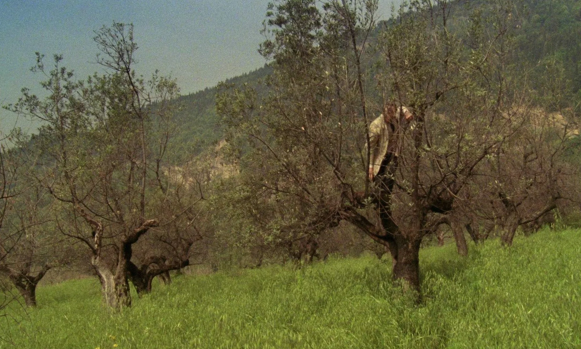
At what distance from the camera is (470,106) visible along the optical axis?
1072 centimetres

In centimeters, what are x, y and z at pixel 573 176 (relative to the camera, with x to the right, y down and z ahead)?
(2415, 18, 3501)

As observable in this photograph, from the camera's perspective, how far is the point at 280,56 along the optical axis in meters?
14.6

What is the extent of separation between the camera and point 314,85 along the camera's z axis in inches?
436

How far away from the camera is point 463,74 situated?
1029cm

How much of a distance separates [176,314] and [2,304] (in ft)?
13.0

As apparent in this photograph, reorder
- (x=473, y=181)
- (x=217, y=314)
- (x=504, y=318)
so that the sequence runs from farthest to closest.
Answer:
(x=473, y=181), (x=217, y=314), (x=504, y=318)

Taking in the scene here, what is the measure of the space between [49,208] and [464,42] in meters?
12.6

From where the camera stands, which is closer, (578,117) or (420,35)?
(420,35)

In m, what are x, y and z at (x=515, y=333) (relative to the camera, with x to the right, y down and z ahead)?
(3.33, 2.35, 6.09)

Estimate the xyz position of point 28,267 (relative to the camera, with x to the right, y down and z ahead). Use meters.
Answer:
(-13.97, 4.93, 22.18)

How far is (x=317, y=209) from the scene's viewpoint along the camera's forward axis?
35.2 ft

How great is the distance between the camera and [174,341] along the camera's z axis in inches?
315

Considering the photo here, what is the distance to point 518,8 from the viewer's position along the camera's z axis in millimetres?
12680

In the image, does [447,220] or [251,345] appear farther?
[447,220]

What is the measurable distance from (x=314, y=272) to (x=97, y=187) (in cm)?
864

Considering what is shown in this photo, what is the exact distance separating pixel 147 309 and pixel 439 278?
7.48 metres

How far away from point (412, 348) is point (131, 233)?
10118mm

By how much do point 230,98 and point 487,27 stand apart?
8450mm

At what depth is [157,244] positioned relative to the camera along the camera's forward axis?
80.7ft

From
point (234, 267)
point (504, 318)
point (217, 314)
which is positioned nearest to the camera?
point (504, 318)

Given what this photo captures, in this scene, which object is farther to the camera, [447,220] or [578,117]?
[578,117]

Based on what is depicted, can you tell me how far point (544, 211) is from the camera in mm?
22496
